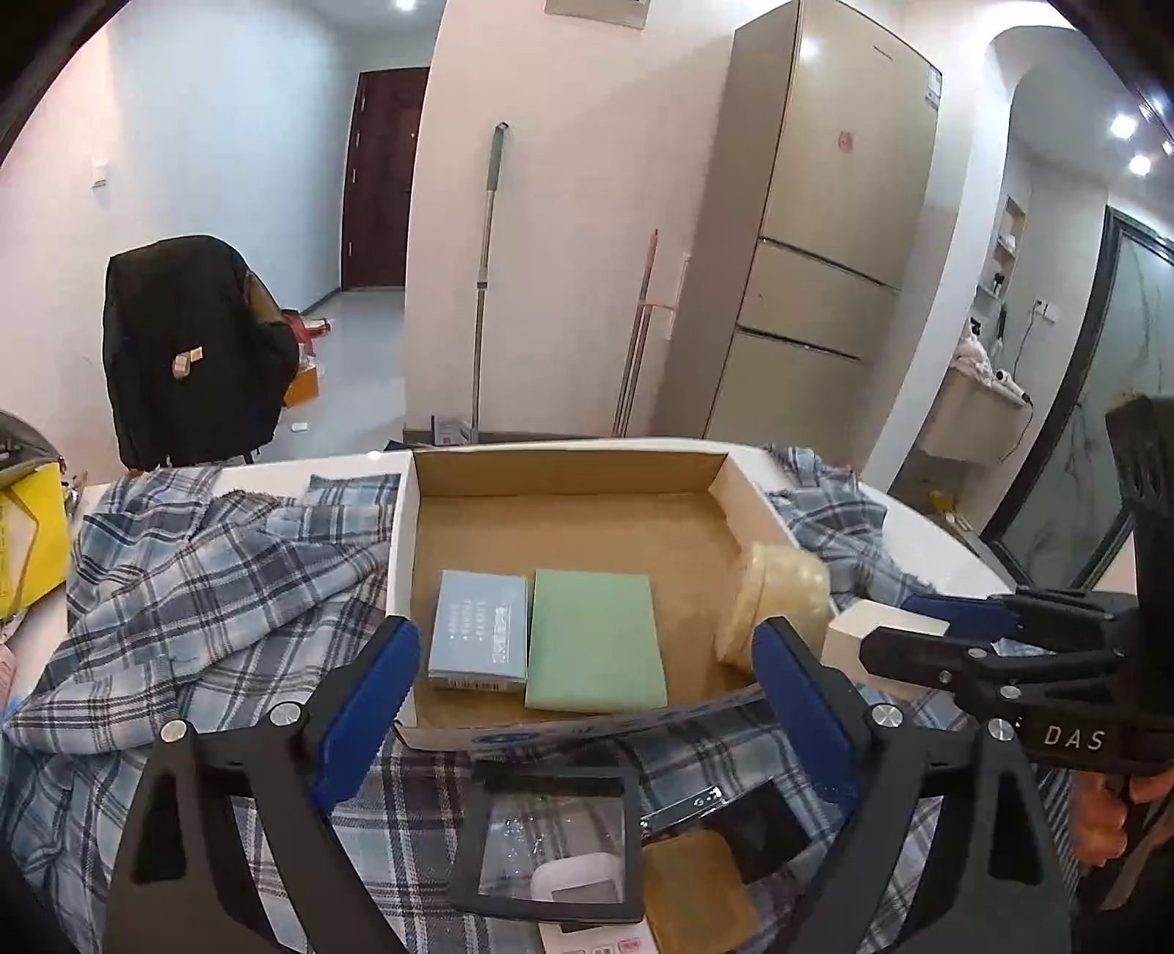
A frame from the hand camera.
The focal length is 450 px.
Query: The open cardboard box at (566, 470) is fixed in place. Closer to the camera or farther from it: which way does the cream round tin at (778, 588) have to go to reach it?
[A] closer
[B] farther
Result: B
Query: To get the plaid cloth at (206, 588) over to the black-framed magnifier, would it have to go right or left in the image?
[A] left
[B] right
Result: B
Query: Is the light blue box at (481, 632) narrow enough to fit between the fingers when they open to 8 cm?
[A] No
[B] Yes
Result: B
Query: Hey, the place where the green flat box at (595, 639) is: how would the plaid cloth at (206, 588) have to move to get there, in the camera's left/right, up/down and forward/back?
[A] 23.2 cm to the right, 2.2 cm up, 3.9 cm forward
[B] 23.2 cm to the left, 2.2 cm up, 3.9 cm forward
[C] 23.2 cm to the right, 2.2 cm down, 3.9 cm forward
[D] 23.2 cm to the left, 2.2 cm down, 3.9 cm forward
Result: C
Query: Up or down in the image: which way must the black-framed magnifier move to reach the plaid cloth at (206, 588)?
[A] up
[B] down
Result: A
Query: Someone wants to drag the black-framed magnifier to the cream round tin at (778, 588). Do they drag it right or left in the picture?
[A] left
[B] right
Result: B
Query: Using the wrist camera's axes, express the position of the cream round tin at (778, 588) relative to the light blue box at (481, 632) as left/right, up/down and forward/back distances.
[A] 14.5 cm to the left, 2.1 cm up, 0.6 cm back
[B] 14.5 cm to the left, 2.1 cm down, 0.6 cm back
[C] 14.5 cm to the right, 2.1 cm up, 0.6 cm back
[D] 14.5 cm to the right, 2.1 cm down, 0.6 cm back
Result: C
